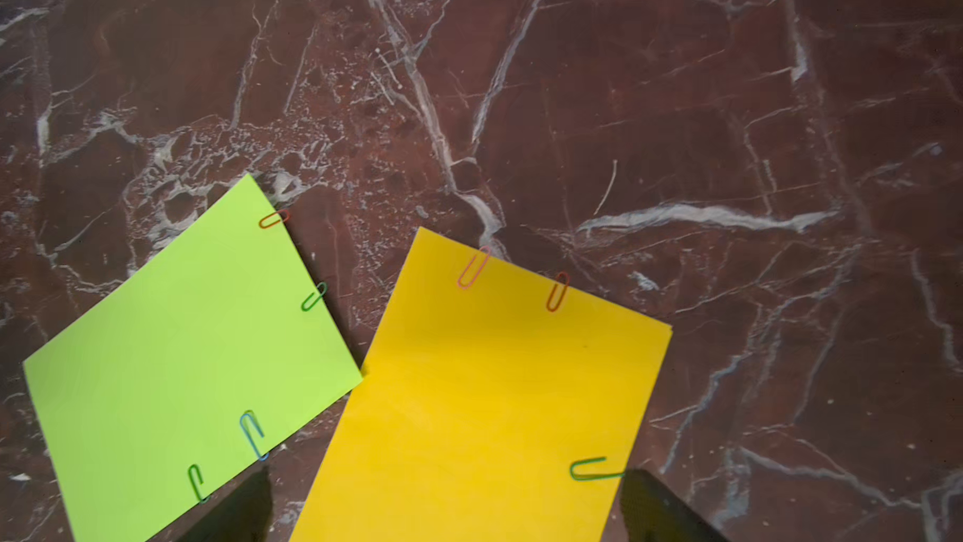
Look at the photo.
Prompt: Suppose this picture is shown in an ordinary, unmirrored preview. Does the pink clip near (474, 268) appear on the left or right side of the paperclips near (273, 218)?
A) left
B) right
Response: B

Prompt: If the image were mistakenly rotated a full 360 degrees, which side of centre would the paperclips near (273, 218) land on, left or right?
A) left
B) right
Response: A

